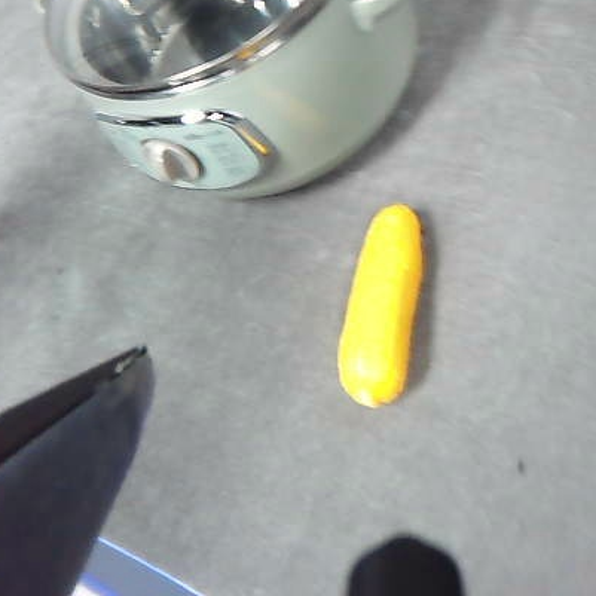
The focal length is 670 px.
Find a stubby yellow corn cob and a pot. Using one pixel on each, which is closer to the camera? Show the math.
Stubby yellow corn cob: pixel (387, 284), depth ≈ 41.3 cm
Pot: pixel (231, 24), depth ≈ 52.6 cm
Comparison: 41.3 < 52.6
Closer to the camera: stubby yellow corn cob
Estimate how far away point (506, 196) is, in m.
0.45
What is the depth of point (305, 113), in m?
0.41
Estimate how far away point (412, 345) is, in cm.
42.4
